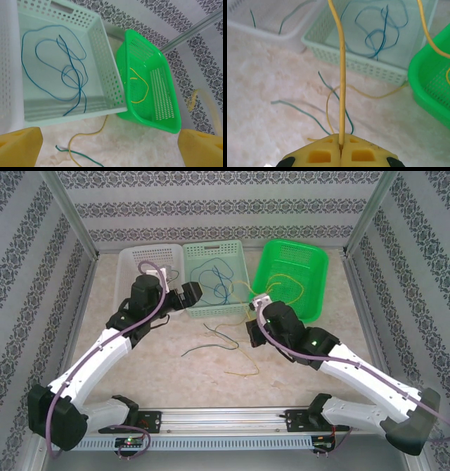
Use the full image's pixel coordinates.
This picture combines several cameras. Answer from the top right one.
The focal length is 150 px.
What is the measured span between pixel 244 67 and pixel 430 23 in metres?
0.49

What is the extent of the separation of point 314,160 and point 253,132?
1.076ft

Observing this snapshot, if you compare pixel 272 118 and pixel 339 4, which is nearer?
pixel 272 118

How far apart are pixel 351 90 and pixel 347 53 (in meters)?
0.09

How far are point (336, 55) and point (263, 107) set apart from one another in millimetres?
222

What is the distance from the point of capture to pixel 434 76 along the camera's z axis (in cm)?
32.9

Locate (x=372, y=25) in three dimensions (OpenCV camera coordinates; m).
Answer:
(0.102, -0.171, 0.426)

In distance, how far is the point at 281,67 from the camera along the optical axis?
40.6 cm

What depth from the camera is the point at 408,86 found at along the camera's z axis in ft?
1.09

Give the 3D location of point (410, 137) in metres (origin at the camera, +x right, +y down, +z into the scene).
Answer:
(0.145, 0.109, 0.283)

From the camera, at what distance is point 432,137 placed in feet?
0.91

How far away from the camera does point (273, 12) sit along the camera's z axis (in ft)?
1.65

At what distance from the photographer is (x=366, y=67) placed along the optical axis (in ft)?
1.03

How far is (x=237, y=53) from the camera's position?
1.488 feet

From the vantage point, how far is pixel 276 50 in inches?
17.16

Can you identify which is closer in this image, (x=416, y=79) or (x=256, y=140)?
(x=416, y=79)

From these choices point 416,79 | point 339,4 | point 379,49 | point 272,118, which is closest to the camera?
point 416,79
